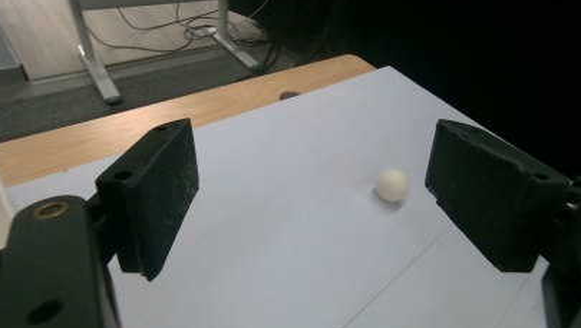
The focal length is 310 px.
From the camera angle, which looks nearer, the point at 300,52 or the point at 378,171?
the point at 378,171

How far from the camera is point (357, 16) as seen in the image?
1.555 m

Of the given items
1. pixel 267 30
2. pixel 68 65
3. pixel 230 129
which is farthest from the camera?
pixel 267 30

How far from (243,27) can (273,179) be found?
2.204 metres

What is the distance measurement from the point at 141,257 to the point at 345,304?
25.6 centimetres

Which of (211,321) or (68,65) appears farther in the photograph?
(68,65)

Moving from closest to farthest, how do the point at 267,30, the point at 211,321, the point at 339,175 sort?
the point at 211,321 → the point at 339,175 → the point at 267,30

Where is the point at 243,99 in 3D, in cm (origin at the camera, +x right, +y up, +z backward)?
(-8.0, 11.0, -53.0)

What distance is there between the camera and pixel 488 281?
33.4 centimetres

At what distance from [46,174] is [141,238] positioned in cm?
37.8

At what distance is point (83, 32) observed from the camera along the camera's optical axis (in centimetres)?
153.2

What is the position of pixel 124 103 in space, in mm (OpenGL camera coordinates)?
(-798, 289, -1491)

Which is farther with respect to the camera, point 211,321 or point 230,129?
point 230,129

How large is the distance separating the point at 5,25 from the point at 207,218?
2293 mm

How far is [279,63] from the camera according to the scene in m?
2.006

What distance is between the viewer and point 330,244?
0.333 m

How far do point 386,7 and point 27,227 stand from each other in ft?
5.366

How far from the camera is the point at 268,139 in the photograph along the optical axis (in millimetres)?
436

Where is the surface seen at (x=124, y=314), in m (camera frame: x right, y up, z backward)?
(-0.136, -0.124, -0.254)

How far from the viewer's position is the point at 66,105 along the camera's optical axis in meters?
1.416

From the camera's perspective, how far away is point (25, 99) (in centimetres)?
139.3

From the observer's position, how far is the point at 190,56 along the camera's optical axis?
190.9cm

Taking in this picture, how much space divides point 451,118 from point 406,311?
0.395 meters
